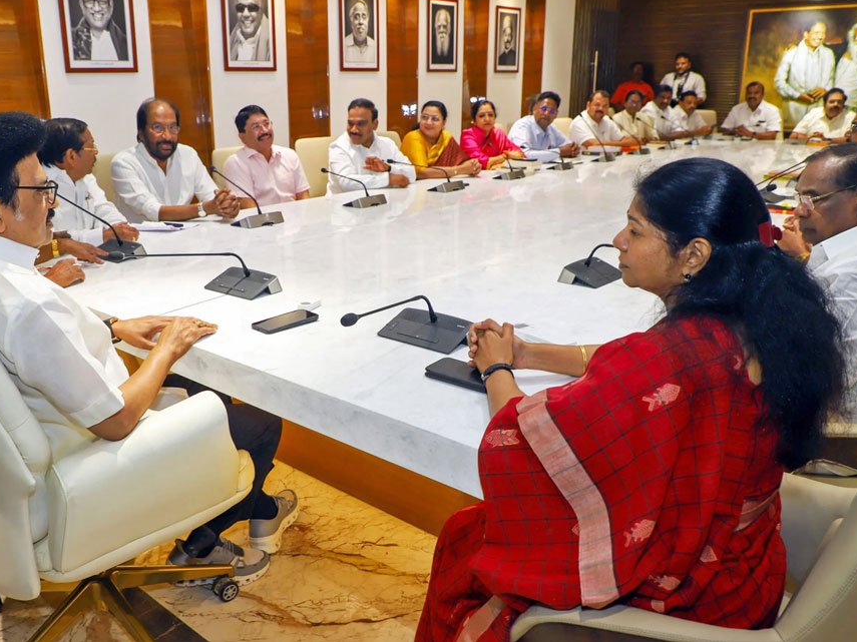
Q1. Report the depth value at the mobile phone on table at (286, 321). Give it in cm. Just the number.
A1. 230.1

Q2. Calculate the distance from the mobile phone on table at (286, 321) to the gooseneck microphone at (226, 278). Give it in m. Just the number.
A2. 0.390

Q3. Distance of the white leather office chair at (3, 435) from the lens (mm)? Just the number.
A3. 1707

